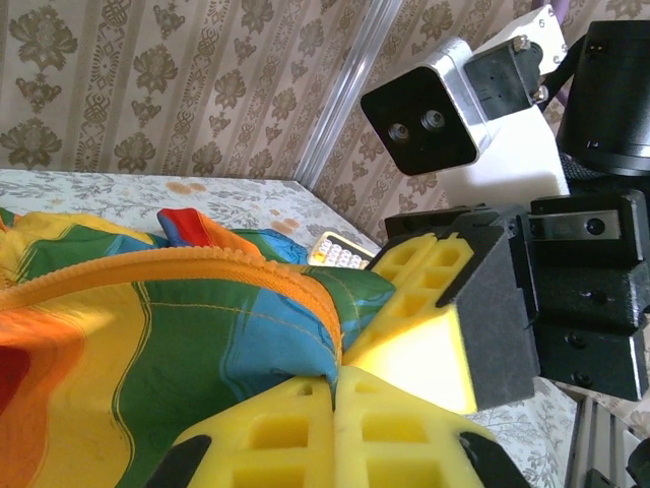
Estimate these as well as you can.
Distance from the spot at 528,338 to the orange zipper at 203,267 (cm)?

10.7

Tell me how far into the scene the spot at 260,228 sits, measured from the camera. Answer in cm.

65.8

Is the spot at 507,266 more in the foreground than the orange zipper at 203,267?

no

